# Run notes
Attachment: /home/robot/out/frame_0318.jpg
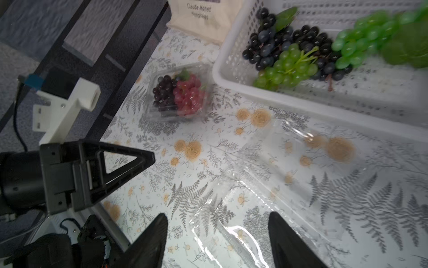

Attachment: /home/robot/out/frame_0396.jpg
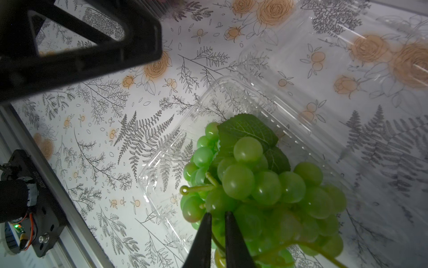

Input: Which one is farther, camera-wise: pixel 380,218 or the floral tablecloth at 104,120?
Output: floral tablecloth at 104,120
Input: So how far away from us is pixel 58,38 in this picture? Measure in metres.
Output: 0.315
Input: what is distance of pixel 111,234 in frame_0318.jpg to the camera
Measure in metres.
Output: 0.375
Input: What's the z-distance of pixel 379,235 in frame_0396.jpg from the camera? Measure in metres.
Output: 0.127
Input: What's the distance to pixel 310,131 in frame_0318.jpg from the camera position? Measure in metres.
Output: 0.285
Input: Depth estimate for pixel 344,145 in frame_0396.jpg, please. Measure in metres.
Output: 0.143
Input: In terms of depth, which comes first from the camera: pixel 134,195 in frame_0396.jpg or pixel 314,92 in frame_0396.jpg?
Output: pixel 314,92 in frame_0396.jpg
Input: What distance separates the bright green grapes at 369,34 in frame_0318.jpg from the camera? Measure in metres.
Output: 0.241
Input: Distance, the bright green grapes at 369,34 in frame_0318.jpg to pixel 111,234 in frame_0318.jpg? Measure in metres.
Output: 0.653
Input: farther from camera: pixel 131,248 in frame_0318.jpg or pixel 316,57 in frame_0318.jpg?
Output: pixel 316,57 in frame_0318.jpg
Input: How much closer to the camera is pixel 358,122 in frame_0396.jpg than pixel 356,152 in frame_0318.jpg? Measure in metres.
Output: 0.108
